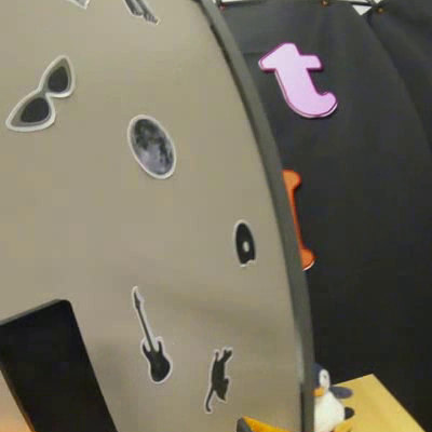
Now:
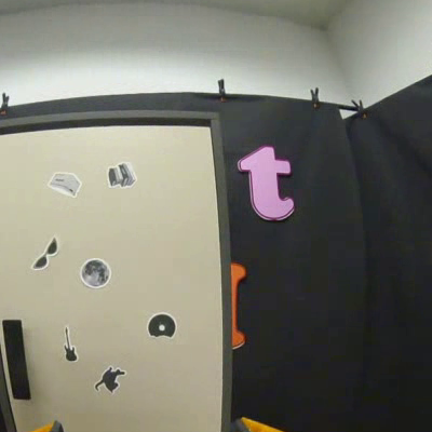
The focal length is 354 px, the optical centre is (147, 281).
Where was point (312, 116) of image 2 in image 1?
[325, 12]
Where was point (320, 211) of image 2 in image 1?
[365, 104]
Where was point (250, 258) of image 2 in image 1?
[300, 162]
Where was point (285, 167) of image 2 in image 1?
[314, 62]
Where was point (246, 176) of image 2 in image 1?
[273, 74]
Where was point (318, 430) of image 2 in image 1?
[411, 373]
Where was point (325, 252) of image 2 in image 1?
[387, 152]
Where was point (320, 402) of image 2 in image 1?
[411, 338]
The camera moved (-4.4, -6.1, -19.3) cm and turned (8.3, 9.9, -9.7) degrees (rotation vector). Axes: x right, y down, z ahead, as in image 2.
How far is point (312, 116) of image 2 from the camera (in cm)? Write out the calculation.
Same point in image 1: (325, 12)
Lens distortion: too large to triangulate
Estimated depth ≈ 102.7 cm
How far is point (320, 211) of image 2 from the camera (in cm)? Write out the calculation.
Same point in image 1: (365, 104)
Lens distortion: too large to triangulate
Estimated depth ≈ 101.8 cm
